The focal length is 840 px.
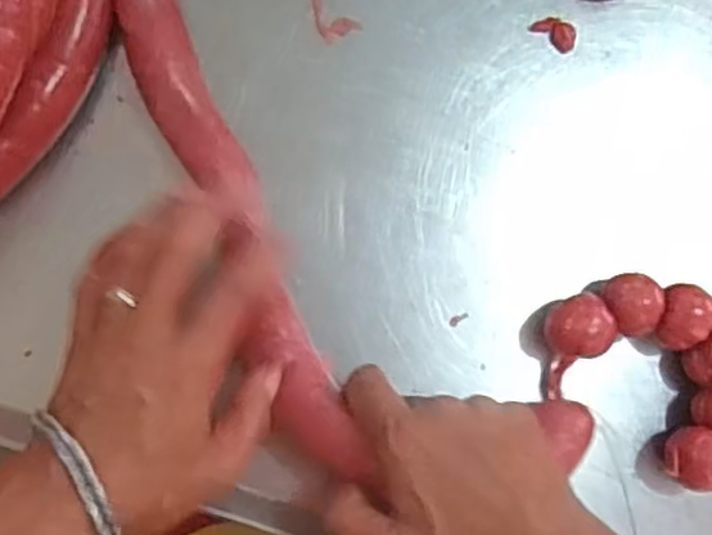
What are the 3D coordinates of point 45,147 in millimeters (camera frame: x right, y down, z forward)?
(-156, -60, 434)

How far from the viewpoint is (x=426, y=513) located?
1.164ft

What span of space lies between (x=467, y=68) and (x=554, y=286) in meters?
0.129

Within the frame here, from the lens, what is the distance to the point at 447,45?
0.464 m

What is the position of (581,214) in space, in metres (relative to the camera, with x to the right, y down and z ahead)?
(0.129, -0.029, 0.472)

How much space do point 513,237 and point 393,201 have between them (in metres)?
0.070

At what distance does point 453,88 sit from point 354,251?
10.5 centimetres

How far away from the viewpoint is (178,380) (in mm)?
347

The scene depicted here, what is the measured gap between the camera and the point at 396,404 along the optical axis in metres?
0.385

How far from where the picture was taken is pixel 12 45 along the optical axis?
15.03 inches

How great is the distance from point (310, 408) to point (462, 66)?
0.204 metres

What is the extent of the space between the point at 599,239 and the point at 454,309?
0.095 m

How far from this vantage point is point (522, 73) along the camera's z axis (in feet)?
1.536

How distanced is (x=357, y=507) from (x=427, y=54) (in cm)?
24.4

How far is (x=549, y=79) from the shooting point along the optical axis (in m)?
0.470

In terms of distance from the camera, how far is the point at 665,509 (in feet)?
1.499

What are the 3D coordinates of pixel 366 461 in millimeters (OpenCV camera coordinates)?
(6, 94, 397)

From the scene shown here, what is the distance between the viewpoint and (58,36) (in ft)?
1.378
